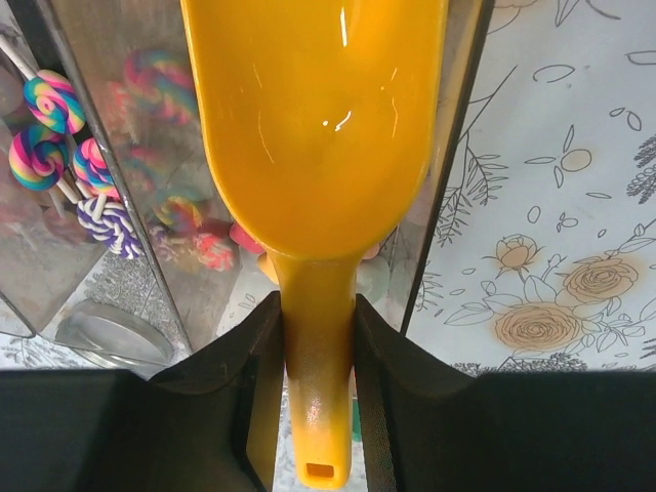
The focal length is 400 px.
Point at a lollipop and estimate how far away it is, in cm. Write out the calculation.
Position in the image: (113, 230)
Endpoints: (86, 200), (140, 254)
Apparent span = sqrt((140 - 86)**2 + (254 - 200)**2) = 76 px
True span ~ 3.7 cm
Distance from the camera = focal length * true span / apparent span = 400 * 3.7 / 76 = 19.5 cm
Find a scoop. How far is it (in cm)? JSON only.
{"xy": [318, 91], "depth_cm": 10.9}
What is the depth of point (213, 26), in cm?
9.5
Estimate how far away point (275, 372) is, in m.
0.11
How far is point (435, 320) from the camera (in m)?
0.21
